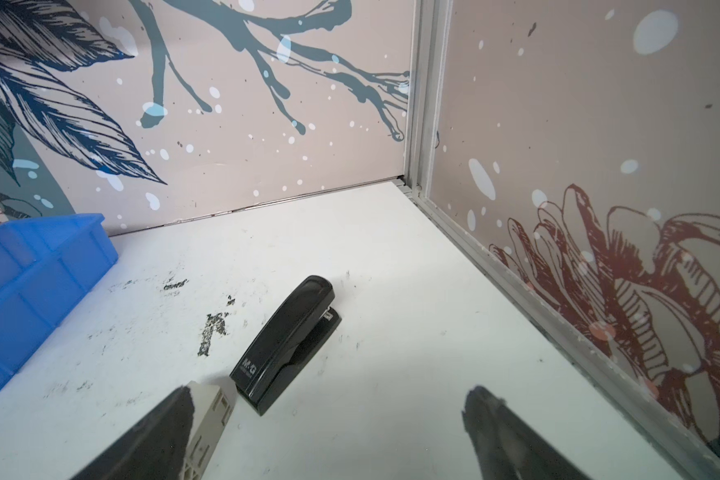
If this photo were placed immediately to the left of another photo, would the blue bin @ [18, 291] be closer to the join than to this photo's outer edge?
no
If the photo were flipped horizontally, which side would the blue bin @ [18, 291] be on, left or right?
right
